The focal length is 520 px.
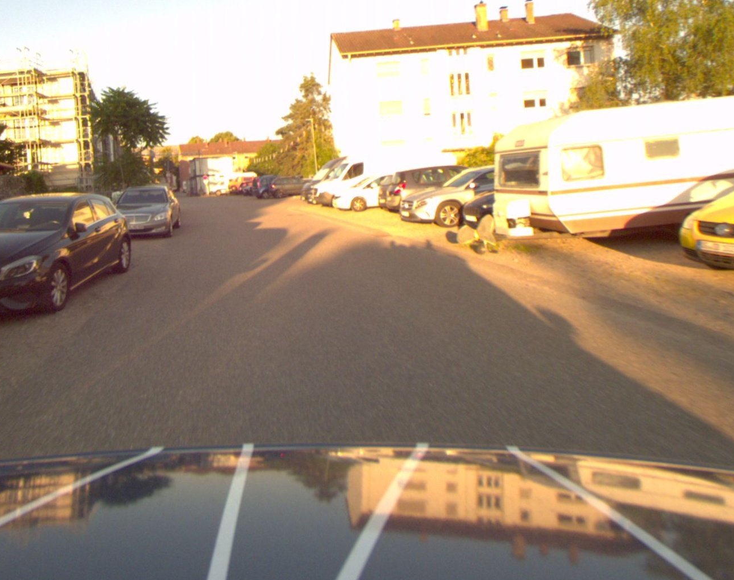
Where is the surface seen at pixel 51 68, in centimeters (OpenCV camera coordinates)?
(-2771, -1903, 3826)

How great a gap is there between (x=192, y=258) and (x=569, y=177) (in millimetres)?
7264

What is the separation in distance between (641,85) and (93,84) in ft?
144

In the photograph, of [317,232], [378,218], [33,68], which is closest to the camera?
[317,232]

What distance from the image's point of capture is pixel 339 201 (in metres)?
21.4

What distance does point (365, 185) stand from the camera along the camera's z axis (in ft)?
70.1

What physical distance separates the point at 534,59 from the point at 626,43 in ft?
35.6

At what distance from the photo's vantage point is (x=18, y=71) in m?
35.6

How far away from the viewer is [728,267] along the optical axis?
278 inches

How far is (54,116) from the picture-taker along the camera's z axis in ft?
130

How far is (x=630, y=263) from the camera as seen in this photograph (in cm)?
945

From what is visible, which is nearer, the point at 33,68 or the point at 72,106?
the point at 33,68

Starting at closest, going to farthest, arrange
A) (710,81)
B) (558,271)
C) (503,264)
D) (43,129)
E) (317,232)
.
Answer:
(558,271)
(503,264)
(317,232)
(710,81)
(43,129)

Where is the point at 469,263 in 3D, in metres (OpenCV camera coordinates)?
(1.70, -0.52, 9.88)

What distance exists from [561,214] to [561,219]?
10 cm

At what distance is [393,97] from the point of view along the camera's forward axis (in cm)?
3568

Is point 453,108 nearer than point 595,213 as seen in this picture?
No

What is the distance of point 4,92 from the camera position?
38403 mm

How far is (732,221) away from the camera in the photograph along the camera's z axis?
23.7 ft

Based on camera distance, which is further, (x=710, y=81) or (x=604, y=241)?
(x=710, y=81)

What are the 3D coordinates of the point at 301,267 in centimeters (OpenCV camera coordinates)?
(-128, -41, 969)

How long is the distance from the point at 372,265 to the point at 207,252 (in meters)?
4.23

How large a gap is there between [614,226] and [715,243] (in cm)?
236
